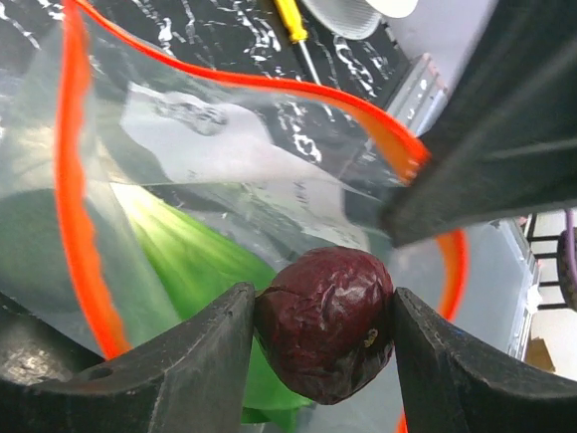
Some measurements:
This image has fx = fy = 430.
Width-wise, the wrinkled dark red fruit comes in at 4.8cm.
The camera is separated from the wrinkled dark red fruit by 12.7cm.
